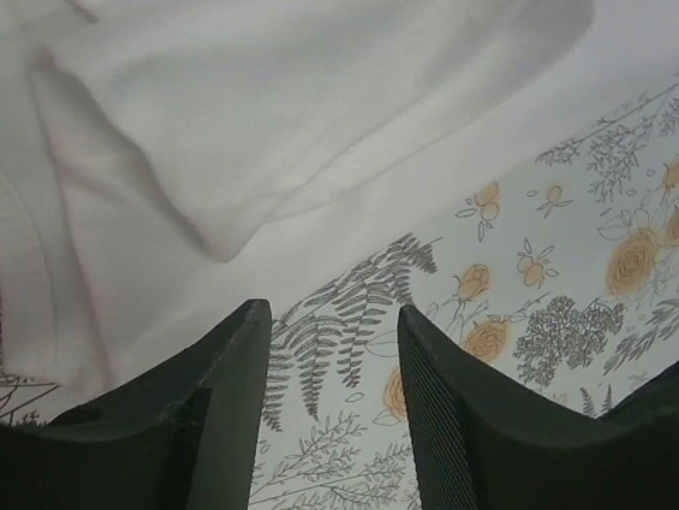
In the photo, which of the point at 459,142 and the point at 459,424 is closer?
the point at 459,424

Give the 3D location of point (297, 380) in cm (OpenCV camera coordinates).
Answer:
(-1.8, 5.3, 23.8)

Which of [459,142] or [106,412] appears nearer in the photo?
[106,412]

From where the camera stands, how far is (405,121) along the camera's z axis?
0.21 metres

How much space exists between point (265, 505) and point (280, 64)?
19.5cm

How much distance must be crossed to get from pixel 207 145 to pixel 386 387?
0.473ft

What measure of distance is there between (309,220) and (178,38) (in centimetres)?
7.8

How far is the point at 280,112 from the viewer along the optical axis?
18.9cm

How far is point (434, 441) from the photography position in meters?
0.09

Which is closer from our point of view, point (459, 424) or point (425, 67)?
point (459, 424)

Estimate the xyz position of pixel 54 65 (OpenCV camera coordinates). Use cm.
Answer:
(-8.0, -5.3, 15.3)

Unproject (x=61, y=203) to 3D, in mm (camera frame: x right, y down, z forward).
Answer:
(-86, -16, 169)

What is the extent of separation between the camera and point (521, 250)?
0.883ft

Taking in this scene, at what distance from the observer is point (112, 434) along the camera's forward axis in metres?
0.06

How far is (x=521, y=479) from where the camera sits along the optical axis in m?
0.05

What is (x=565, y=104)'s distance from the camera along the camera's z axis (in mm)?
246

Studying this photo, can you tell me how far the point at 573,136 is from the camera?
25.6cm

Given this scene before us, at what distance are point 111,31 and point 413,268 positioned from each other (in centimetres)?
14.8

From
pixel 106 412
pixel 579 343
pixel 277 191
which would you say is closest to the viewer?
pixel 106 412

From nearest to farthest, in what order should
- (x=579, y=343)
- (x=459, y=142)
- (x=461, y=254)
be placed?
1. (x=459, y=142)
2. (x=461, y=254)
3. (x=579, y=343)

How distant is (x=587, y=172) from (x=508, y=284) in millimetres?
67

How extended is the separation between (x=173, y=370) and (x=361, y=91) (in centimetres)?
13.5

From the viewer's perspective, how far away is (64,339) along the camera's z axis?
0.19 m
